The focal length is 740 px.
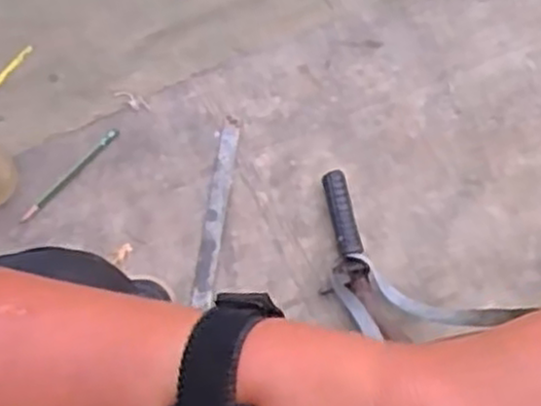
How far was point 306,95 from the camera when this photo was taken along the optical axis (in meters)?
0.948

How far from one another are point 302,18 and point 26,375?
0.791 m

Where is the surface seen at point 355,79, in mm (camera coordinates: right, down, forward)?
(112, -164, 964)

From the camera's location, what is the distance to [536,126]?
3.185 feet

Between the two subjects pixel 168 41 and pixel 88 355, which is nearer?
pixel 88 355

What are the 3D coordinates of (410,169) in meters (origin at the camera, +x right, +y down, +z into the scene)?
(0.175, -0.043, 0.928)

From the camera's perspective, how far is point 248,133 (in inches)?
36.58

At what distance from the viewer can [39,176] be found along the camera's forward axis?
0.891 meters

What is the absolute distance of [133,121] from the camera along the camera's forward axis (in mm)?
909

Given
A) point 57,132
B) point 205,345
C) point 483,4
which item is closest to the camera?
point 205,345

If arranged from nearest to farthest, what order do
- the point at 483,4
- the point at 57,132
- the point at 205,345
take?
the point at 205,345
the point at 57,132
the point at 483,4

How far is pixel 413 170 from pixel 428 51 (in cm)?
17.8

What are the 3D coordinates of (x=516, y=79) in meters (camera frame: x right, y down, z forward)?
(0.331, -0.168, 0.986)

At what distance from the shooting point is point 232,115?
3.069 ft

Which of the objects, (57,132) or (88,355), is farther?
(57,132)

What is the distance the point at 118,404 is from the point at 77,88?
703 mm

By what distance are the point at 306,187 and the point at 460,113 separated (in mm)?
234

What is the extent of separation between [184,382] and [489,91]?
81.3 centimetres

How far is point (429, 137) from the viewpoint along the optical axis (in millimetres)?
949

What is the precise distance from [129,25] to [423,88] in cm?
39.7

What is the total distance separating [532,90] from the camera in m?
0.983

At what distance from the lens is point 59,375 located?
0.266 meters

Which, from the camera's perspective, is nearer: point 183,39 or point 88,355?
point 88,355
